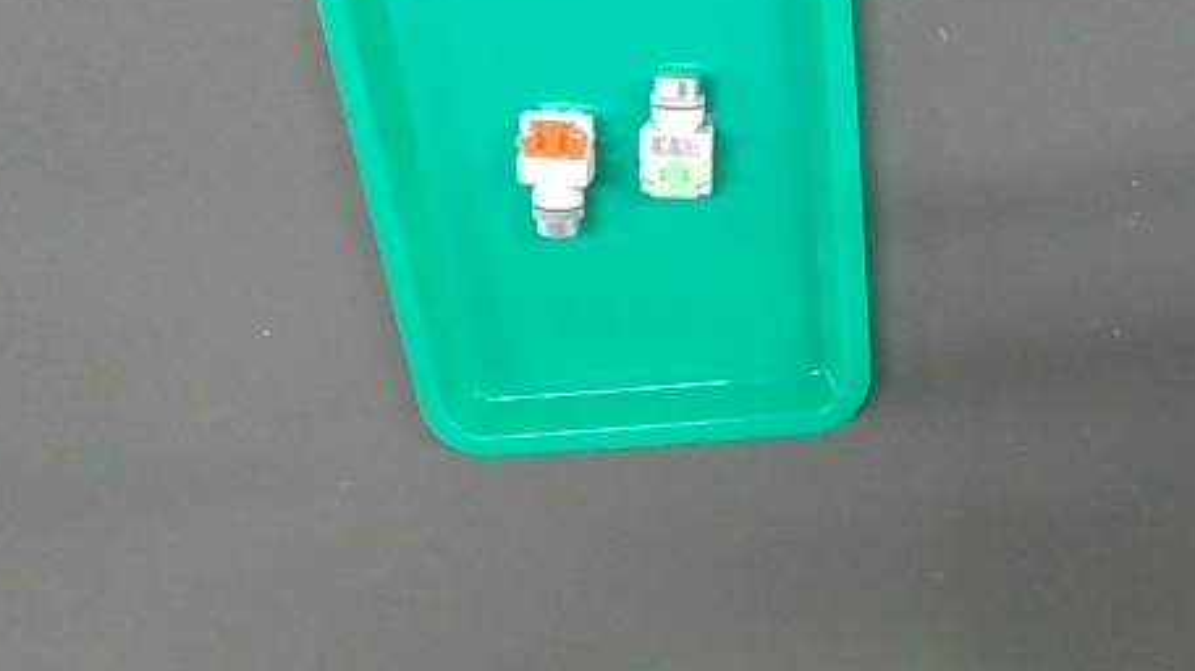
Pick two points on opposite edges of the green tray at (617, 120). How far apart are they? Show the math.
Real size ≈ 26.3 cm
Edge pixels: (354, 143), (856, 101)
Size in pixels = √((856 - 354)² + (143 - 101)²) = 504 px
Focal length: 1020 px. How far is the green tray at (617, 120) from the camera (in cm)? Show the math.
Distance from the camera = focal length × real size / size in pixels = 1020 × 26.3 / 504 = 53.2 cm
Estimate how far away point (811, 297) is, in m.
0.582
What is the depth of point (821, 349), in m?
0.595
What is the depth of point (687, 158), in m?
0.528
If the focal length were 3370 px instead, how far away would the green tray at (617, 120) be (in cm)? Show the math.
Distance from the camera = focal length × real size / size in pixels = 3370 × 26.3 / 504 = 175.9 cm
